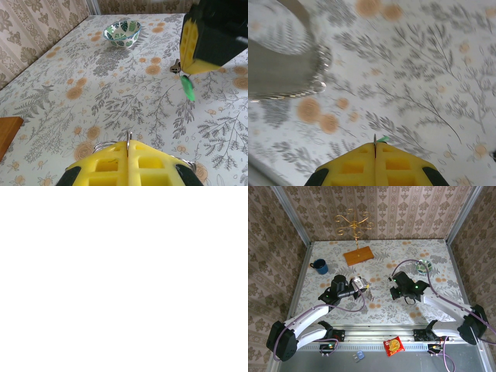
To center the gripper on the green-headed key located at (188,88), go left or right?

right

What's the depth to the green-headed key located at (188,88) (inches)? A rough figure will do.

8

